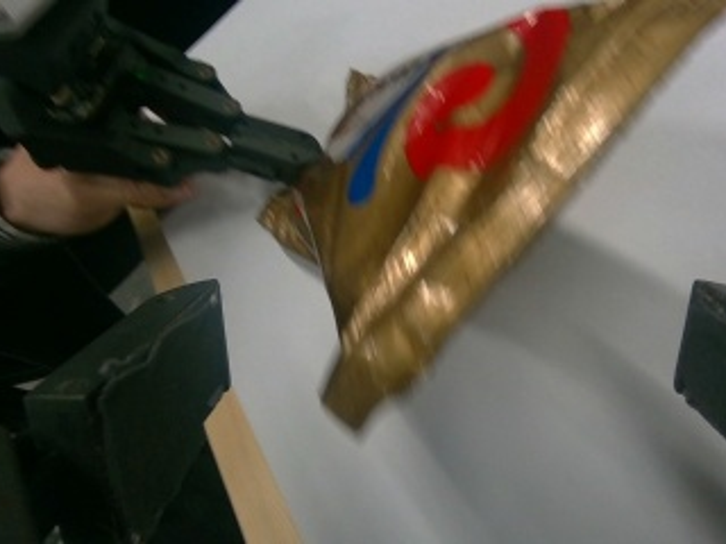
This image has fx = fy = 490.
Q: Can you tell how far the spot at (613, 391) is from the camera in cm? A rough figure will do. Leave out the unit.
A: 13
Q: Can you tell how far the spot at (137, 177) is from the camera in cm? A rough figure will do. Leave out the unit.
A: 23
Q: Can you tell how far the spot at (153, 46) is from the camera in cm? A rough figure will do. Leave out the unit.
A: 24
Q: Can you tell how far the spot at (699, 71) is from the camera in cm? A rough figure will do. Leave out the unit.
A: 16
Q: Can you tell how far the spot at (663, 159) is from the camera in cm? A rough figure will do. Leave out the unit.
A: 15
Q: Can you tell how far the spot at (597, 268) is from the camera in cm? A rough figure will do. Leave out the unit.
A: 15
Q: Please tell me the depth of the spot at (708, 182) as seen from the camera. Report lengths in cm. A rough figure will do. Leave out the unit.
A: 14
